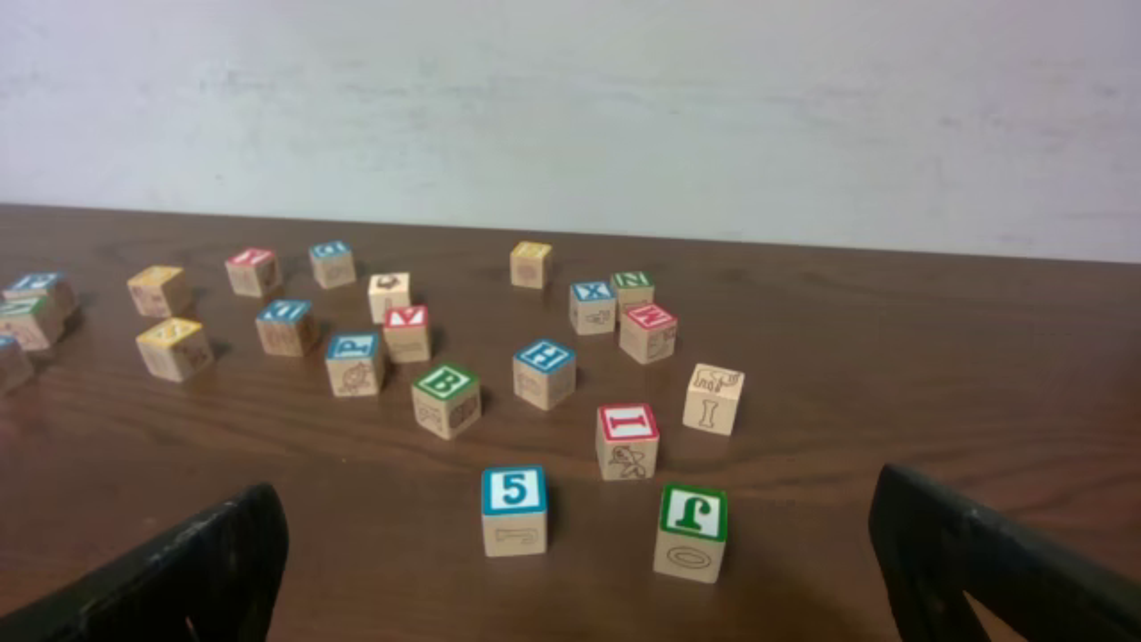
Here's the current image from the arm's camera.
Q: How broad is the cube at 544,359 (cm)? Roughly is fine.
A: 4 cm.
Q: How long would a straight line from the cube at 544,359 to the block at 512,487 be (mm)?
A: 109 mm.
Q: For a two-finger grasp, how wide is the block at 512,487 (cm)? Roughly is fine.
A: 3 cm.
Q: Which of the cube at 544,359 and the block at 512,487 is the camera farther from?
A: The cube.
